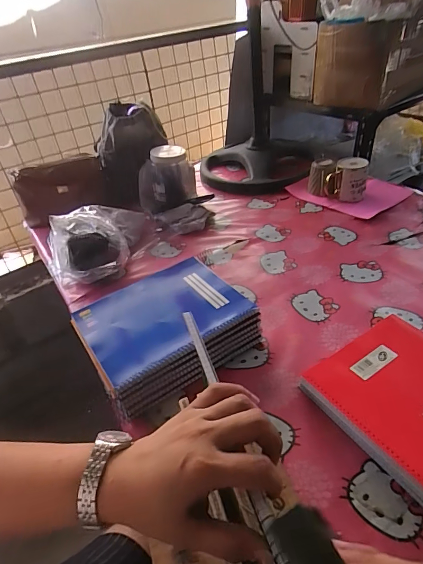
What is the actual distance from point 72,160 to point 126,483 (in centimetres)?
99.3

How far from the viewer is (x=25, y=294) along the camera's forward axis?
48.14 inches

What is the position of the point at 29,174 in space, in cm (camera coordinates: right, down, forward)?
(-48.9, -28.9, 99.0)

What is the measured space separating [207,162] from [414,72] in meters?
0.68

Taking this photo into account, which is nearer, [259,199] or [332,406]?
[332,406]

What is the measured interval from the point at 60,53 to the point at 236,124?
2.035 ft

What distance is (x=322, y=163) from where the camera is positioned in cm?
99.3

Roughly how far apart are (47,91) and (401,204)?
1.00 m

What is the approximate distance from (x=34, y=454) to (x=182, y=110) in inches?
48.10

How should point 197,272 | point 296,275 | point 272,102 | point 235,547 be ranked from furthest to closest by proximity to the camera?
point 272,102 > point 296,275 > point 197,272 > point 235,547

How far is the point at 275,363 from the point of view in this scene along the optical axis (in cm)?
58.6

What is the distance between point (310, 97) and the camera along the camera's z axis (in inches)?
46.79

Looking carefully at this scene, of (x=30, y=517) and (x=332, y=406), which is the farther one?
(x=332, y=406)

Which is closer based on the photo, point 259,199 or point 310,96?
point 259,199

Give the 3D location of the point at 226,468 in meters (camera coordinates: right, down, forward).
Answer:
(0.010, 0.123, 0.242)

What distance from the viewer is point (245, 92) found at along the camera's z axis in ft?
4.33

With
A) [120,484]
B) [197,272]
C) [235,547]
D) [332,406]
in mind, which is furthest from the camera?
[197,272]

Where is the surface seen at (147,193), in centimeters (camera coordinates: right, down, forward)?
(-17.9, -25.1, 103.7)

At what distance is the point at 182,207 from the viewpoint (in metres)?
0.95

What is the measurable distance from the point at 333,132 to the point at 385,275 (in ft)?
3.61

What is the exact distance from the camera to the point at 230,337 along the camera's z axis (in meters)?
0.58

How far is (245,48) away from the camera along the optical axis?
4.060ft

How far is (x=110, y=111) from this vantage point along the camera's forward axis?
1.08m
